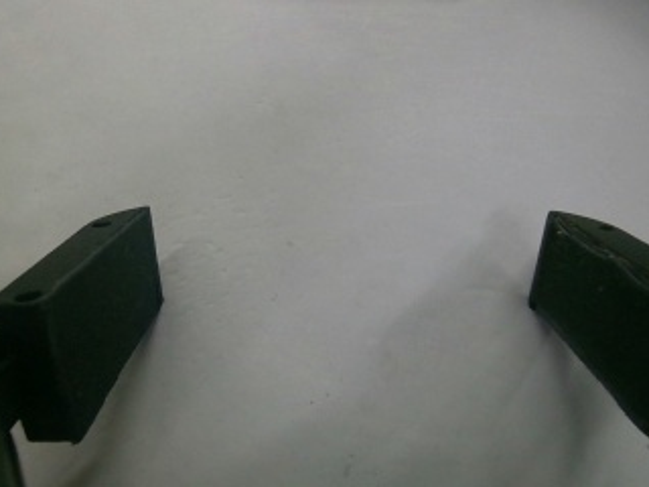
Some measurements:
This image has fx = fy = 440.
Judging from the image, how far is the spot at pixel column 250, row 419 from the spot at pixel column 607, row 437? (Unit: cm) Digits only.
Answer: 7.3
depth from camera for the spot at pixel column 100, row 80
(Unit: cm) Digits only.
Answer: 12.5
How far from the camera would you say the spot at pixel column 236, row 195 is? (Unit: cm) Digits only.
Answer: 11.1
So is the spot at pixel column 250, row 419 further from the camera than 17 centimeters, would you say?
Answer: No
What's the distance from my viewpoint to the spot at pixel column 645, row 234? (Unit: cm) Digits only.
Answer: 11.1
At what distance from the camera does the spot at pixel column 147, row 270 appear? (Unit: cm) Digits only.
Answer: 8.5
